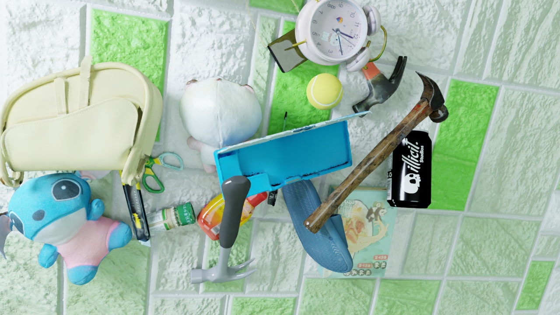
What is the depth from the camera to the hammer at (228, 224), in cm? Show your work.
Opposite edges: (225, 180), (231, 281)
Actual size across the line of sight ≈ 17.5 cm
Size in pixels = √((231 - 225)² + (281 - 180)²) = 101 px
Focal length ≈ 400 px
Depth = focal length · actual size / size in pixels = 400 · 17.5 / 101 = 69.3 cm
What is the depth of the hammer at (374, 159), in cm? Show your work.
Opposite edges: (431, 78), (314, 233)
Actual size across the line of sight ≈ 33.6 cm
Size in pixels = √((431 - 314)² + (233 - 78)²) = 194 px
Depth = focal length · actual size / size in pixels = 400 · 33.6 / 194 = 69.3 cm
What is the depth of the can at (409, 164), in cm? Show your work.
Opposite edges: (412, 130), (409, 208)
Actual size across the line of sight ≈ 15.0 cm
Size in pixels = √((412 - 409)² + (208 - 130)²) = 78 px
Depth = focal length · actual size / size in pixels = 400 · 15.0 / 78 = 76.9 cm
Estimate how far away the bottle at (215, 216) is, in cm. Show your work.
Opposite edges: (208, 237), (266, 192)
Actual size across the line of sight ≈ 13.7 cm
Size in pixels = √((266 - 208)² + (237 - 192)²) = 73 px
Depth = focal length · actual size / size in pixels = 400 · 13.7 / 73 = 75.1 cm
